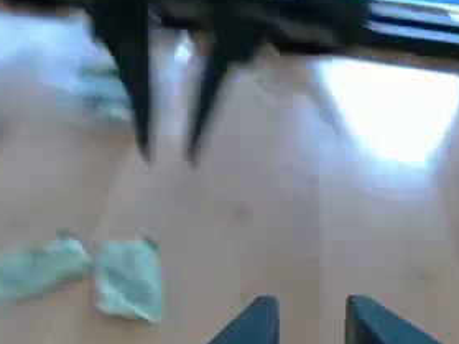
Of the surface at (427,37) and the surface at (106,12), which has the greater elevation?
It's the surface at (106,12).
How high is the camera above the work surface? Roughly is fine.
The camera is at 23 cm.
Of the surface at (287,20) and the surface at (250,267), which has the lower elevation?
It's the surface at (250,267).
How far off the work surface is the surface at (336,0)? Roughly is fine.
Its height is 14 cm.
